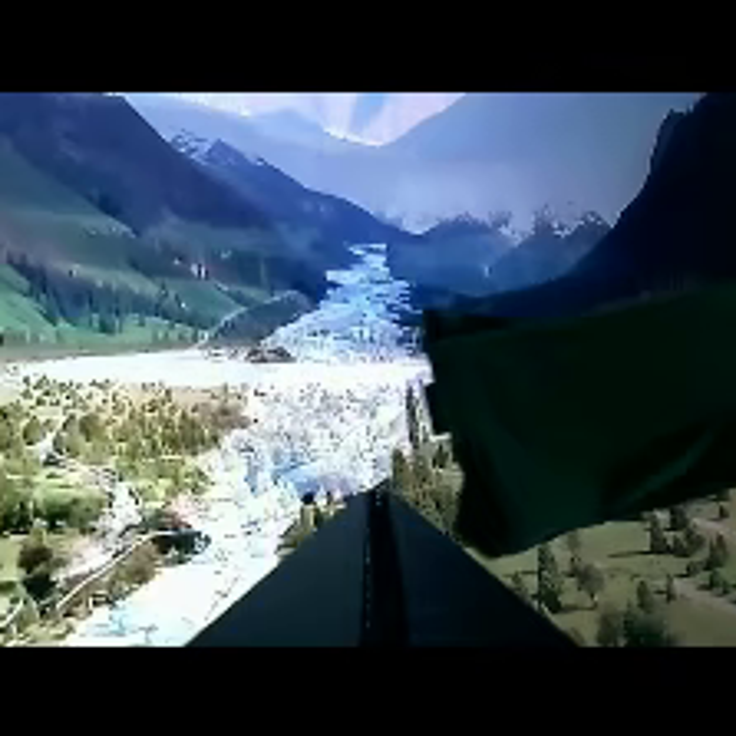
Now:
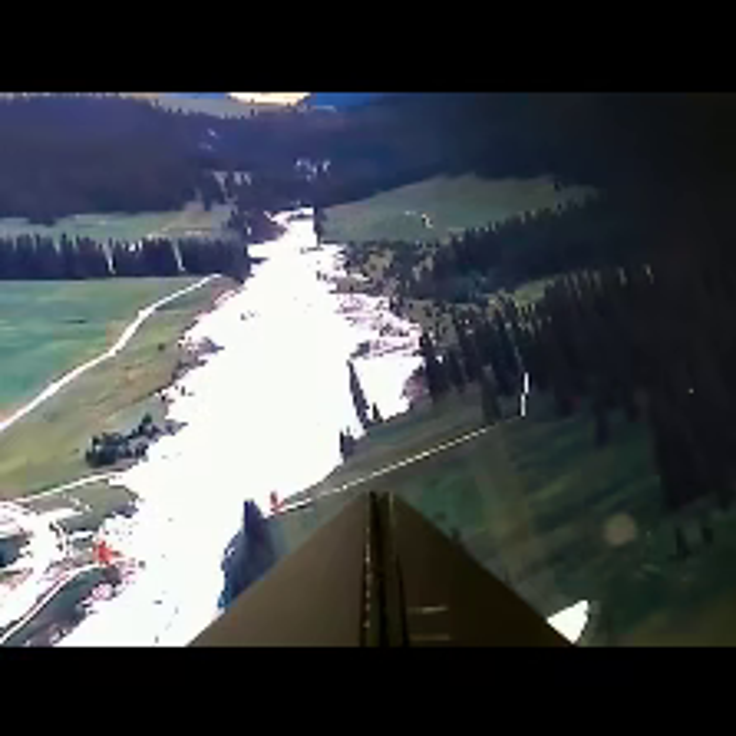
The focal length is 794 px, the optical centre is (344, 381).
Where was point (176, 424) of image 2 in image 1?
[245, 423]
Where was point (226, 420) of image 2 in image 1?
[290, 427]
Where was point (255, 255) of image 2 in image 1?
[336, 278]
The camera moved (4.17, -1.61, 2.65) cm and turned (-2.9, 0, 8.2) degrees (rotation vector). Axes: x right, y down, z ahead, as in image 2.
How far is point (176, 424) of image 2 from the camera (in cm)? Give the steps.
In image 1: (245, 423)
Lens distortion: small
With the camera's turn undone = (245, 423) rotated by (2.9, 0, -8.2) degrees = (249, 397)
Disparity in x = 249 - 176 = 73 px
Pixels from centre = 249 - 344 = -95 px
Depth = (focal length * move right - pixels from centre * move ahead) / disparity = (794 * 4.17 - (-95) * 2.65) / 73 = (3310.98 - (-251.75)) / 73 = 3562.73 / 73 = 48.8 cm
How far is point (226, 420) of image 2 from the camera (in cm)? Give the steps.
In image 1: (290, 427)
Lens distortion: small
With the camera's turn undone = (290, 427) rotated by (2.9, 0, -8.2) degrees = (294, 394)
Disparity in x = 294 - 226 = 68 px
Pixels from centre = 294 - 344 = -50 px
Depth = (focal length * move right - pixels from centre * move ahead) / disparity = (794 * 4.17 - (-50) * 2.65) / 68 = (3310.98 - (-132.5)) / 68 = 3443.48 / 68 = 50.6 cm
